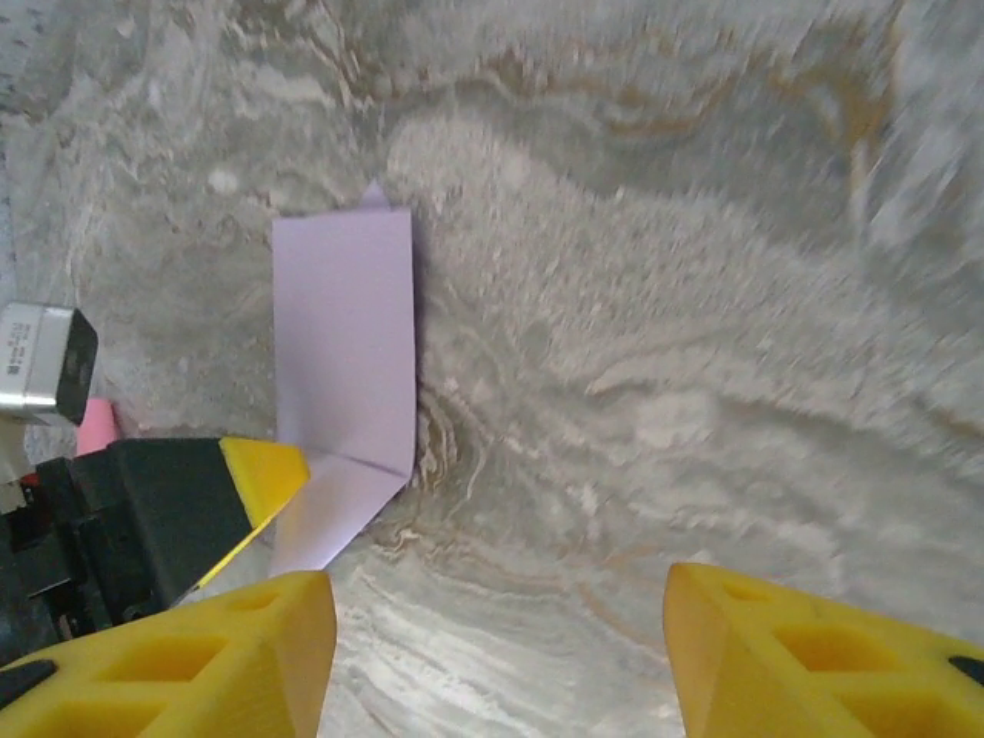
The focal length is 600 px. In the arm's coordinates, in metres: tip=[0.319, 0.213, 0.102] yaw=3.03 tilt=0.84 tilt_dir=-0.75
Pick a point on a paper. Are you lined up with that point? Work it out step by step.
Paper: at (343, 265)
Spot straight below the gripper: (716, 504)
Offset right in the image ≈ -0.152 m
Offset up in the image ≈ 0.084 m
Image right, in the arm's axes = (cos(yaw), sin(yaw)) = (cos(3.03), sin(3.03)) = (-0.994, 0.111)
Image up, in the arm's axes = (-sin(yaw), cos(yaw)) = (-0.111, -0.994)
Move = offset right × image right + offset up × image up = -0.152 × (-0.994, 0.111) + 0.084 × (-0.111, -0.994) = (0.142, -0.100) m
Goal = tip + move = (0.319, 0.213) + (0.142, -0.100) = (0.461, 0.113) m
Length of the move = √(0.142² + (-0.100)²) = 0.174 m
Lined up (within 0.02 m)? 0.174 ≥ 0.02, so no
